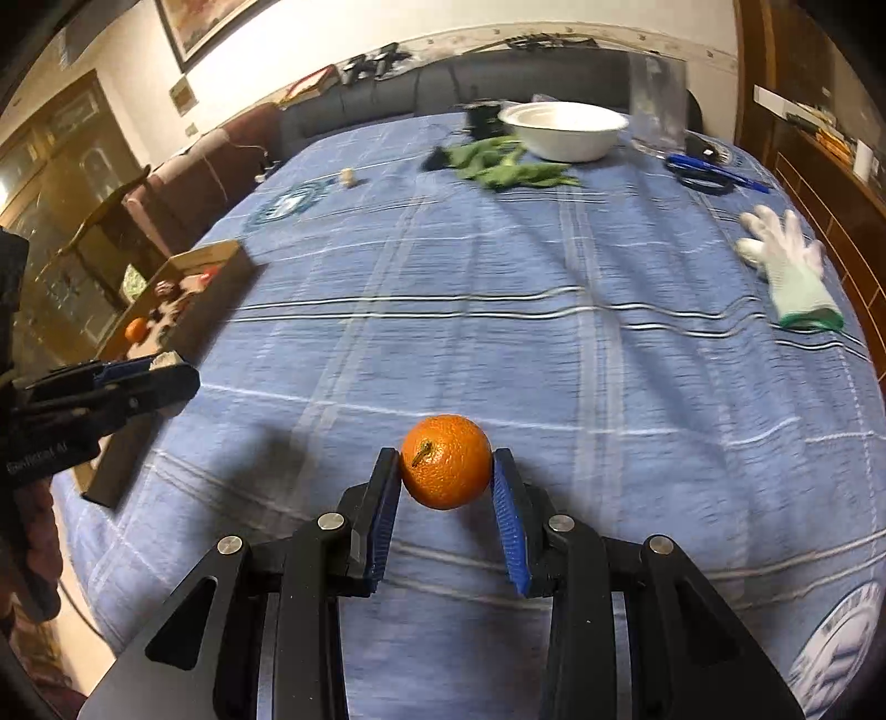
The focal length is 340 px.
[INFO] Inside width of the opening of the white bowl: 0.132 m
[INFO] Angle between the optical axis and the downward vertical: 38°
